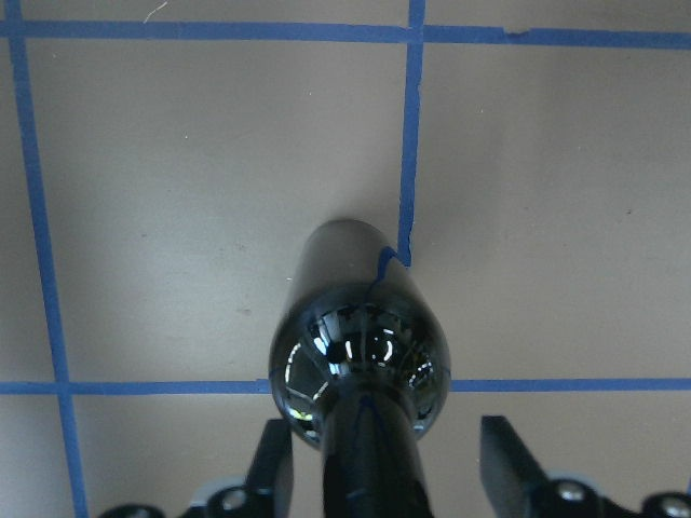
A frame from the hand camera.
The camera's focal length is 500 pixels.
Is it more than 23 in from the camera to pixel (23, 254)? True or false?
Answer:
False
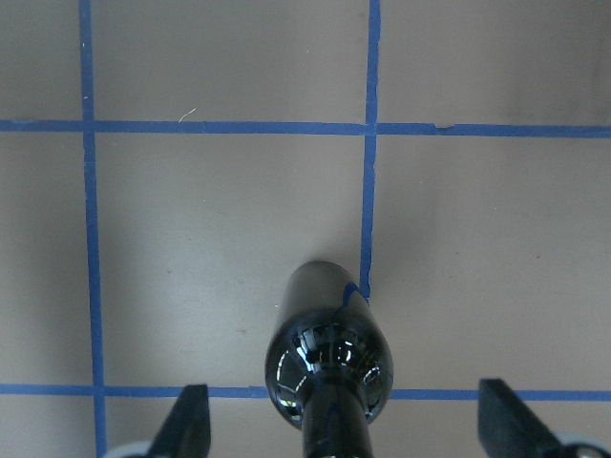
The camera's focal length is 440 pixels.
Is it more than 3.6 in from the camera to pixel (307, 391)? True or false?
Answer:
True
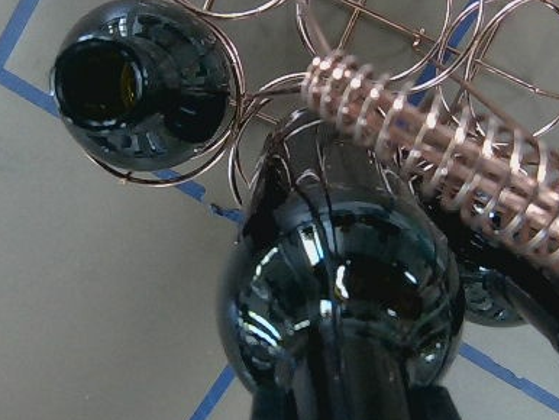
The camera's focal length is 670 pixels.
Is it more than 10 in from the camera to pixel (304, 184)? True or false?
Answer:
False
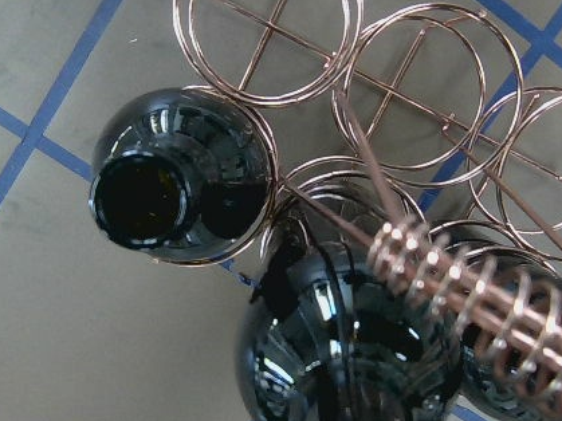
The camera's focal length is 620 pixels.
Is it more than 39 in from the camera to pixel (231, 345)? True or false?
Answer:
False
